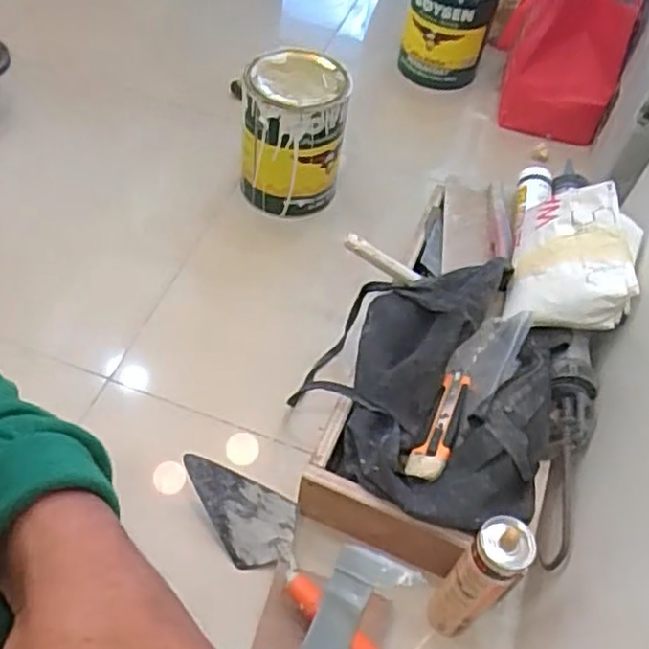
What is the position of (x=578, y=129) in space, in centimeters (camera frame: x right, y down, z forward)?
(46.1, -35.4, 133.1)

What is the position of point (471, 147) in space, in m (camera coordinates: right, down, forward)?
(0.289, -0.348, 1.428)

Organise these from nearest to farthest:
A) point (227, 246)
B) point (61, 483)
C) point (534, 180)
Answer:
point (61, 483) → point (534, 180) → point (227, 246)

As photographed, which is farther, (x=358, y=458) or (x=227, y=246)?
(x=227, y=246)

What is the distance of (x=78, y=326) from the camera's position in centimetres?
168.6

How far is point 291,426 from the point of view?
92.4 centimetres

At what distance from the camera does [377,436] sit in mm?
785

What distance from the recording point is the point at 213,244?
51.41 inches

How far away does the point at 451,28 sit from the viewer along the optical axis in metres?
1.32

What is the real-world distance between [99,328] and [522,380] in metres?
1.19

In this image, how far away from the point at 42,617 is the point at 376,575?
7.88 inches

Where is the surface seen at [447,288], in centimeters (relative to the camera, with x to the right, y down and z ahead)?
(14.9, -4.3, 87.4)

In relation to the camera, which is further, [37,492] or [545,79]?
[545,79]

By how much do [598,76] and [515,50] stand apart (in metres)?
0.19

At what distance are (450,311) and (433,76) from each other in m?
0.75

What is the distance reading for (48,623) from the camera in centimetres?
21.3

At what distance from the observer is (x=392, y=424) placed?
78.5 centimetres

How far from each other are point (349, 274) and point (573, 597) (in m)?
0.65

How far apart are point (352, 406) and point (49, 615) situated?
606 mm

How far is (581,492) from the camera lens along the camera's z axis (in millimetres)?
798

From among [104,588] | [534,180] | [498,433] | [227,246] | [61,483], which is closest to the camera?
[104,588]

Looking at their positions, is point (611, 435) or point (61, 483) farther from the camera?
point (611, 435)

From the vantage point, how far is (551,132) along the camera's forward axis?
135.1cm
